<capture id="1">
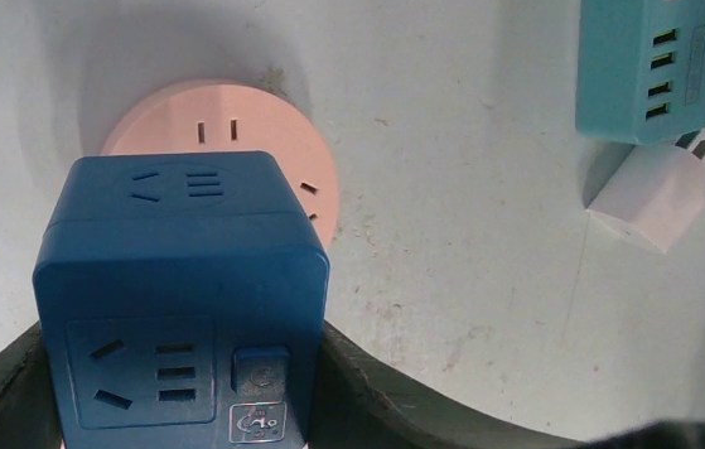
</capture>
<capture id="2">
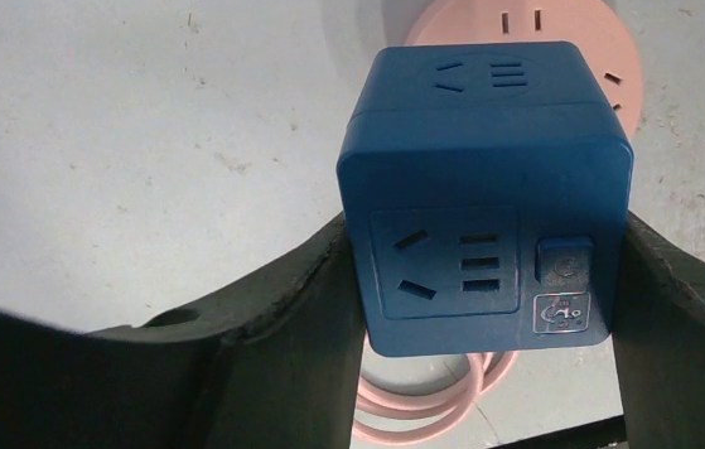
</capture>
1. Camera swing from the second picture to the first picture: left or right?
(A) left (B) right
B
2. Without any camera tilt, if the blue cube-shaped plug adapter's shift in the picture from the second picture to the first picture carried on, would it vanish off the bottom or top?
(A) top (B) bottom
B
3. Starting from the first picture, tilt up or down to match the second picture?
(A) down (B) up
A
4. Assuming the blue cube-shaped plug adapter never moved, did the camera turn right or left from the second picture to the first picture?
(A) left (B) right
B
